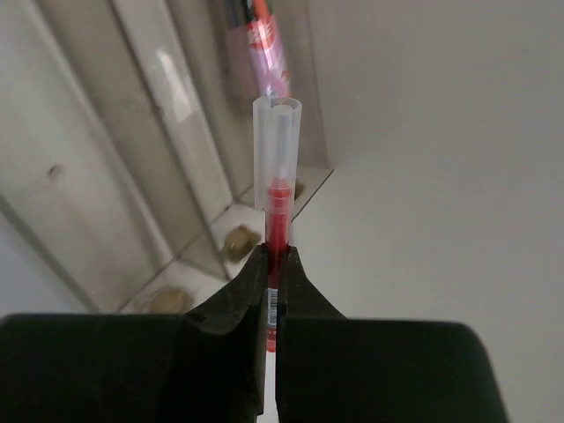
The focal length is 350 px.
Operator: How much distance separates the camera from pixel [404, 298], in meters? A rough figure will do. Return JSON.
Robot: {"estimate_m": 0.38}
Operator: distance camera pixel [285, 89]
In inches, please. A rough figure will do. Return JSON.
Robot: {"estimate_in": 11}
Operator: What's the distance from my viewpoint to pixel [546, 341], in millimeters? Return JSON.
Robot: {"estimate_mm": 307}
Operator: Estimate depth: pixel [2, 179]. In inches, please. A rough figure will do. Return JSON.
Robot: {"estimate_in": 7}
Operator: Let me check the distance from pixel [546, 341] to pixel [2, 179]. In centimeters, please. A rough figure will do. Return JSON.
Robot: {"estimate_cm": 42}
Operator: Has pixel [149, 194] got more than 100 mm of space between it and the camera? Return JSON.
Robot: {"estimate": true}
